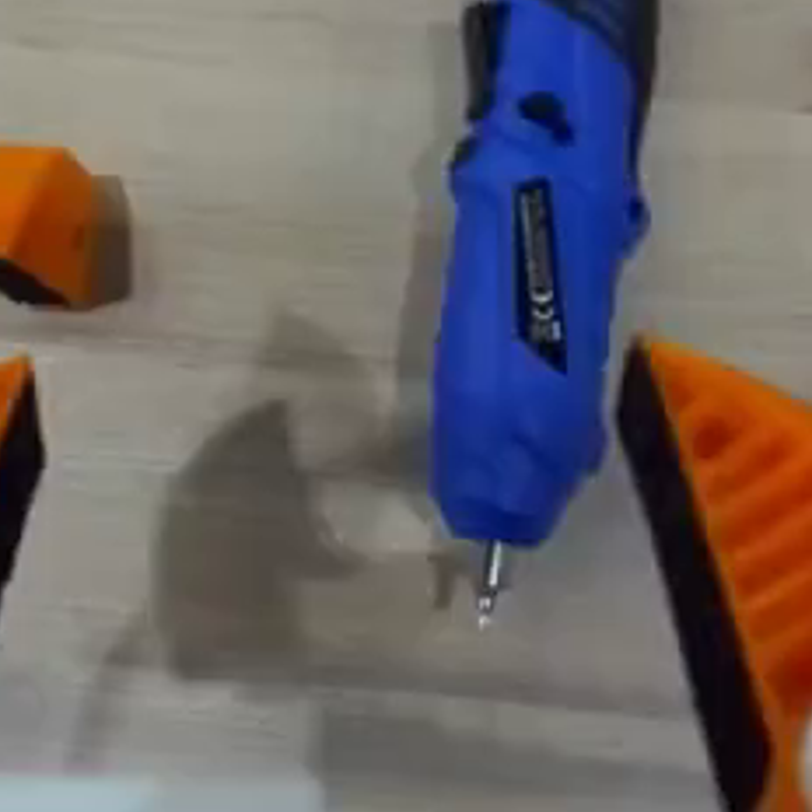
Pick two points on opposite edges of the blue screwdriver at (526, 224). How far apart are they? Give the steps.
Real size ≈ 5.2 cm
Opposite edges: (456, 219), (641, 234)
Size in the image = √((641 − 456)² + (234 − 219)²) = 186 px
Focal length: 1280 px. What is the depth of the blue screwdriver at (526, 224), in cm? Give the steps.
Distance from the camera = focal length × real size ÷ size in the image = 1280 × 5.2 ÷ 186 = 35.8 cm
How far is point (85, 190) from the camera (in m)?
0.36
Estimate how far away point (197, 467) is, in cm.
37.8
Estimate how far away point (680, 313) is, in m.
0.38
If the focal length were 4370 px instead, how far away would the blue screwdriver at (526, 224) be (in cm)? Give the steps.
Distance from the camera = focal length × real size ÷ size in the image = 4370 × 5.2 ÷ 186 = 122.2 cm
